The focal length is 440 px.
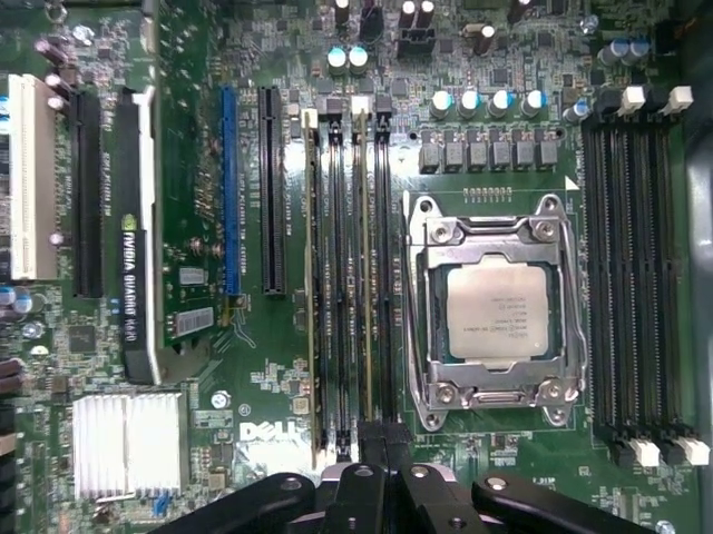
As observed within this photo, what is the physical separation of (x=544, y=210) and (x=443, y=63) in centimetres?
8.0

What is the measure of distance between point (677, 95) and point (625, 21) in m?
0.047

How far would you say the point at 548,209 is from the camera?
196 mm

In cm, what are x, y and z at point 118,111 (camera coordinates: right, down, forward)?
(-6.8, -4.7, 12.7)

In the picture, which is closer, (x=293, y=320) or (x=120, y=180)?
(x=120, y=180)

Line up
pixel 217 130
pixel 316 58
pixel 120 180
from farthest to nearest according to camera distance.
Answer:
pixel 316 58
pixel 217 130
pixel 120 180

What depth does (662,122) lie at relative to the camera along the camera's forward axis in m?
0.190

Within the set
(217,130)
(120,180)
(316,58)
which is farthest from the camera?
(316,58)

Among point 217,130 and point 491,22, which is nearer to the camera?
point 217,130

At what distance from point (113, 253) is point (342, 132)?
11.5cm

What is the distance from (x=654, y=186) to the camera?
196 millimetres

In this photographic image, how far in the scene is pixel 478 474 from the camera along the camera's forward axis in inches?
7.65

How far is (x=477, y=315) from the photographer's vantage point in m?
0.189

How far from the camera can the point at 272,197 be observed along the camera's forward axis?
0.634ft

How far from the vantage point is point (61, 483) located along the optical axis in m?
0.193

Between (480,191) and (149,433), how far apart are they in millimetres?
177

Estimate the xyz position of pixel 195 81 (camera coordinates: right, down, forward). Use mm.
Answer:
(-56, -68, 154)

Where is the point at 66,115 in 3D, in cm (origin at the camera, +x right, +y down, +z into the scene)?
(-12.7, -7.0, 19.2)

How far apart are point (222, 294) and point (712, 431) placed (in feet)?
0.712

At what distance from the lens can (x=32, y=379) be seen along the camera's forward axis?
19.4 centimetres

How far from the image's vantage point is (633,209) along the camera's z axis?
7.72 inches

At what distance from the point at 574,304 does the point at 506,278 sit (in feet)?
0.109

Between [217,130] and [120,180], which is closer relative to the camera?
[120,180]
